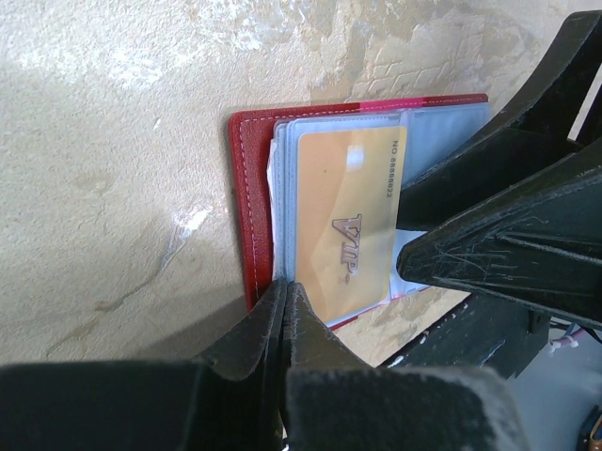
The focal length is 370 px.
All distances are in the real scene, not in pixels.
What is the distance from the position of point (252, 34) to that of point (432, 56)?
0.098m

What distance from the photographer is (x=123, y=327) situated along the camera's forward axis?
119mm

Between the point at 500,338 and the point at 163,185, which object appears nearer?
the point at 163,185

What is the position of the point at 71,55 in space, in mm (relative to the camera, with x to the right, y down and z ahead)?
(-61, -45, 95)

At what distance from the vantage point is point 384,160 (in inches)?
6.01

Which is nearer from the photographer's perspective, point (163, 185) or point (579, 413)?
point (163, 185)

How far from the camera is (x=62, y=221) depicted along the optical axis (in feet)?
0.334

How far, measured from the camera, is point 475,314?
0.264 m

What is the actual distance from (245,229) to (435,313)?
0.156 metres

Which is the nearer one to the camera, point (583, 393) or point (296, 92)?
point (296, 92)

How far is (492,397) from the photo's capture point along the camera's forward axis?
0.104ft

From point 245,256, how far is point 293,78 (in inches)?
2.69

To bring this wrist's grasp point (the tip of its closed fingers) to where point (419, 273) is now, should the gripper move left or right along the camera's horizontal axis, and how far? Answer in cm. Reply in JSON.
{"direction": "right", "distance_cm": 4.9}

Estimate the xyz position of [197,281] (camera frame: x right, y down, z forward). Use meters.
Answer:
(-0.039, 0.019, 0.131)

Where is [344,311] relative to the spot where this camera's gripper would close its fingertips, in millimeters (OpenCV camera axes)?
(26, 14, 21)

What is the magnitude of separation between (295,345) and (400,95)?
0.132m

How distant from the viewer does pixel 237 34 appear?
0.389ft

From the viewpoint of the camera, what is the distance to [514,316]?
304 mm

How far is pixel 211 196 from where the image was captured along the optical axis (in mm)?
127

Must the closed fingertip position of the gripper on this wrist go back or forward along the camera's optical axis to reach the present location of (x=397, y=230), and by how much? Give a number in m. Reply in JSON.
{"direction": "forward", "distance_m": 0.027}

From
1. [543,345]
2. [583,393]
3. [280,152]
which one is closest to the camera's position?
[280,152]

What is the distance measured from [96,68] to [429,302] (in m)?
0.207

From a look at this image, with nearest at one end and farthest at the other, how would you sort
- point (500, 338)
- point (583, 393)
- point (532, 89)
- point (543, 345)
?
point (532, 89) → point (500, 338) → point (543, 345) → point (583, 393)

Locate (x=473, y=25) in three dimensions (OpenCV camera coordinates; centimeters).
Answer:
(8.7, -10.6, 19.0)

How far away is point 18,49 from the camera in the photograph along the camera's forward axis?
88 millimetres

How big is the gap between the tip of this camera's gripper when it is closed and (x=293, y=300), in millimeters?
30

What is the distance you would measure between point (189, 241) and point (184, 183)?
2.0cm
